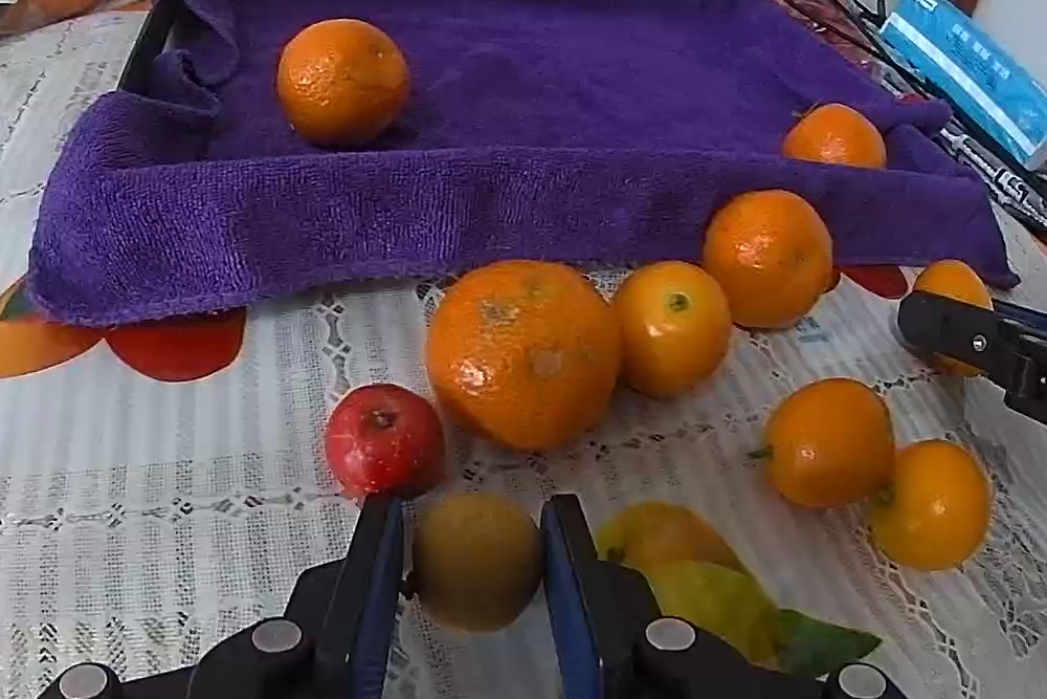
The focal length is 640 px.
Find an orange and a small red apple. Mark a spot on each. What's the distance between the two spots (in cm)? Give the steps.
Orange: at (524, 343), depth ≈ 12.6 cm
Small red apple: at (384, 437), depth ≈ 12.1 cm
Gap across the image ≈ 3.2 cm
Depth gap = 12.6 - 12.1 = 0.5 cm
Distance = √(gap across the image² + depth gap²) = √(3.2² + 0.5²) = 3.2 cm
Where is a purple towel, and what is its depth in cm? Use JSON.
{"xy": [582, 115], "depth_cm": 24.0}
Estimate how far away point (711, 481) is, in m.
0.145
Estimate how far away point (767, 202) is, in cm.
16.5
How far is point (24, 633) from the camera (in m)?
0.096
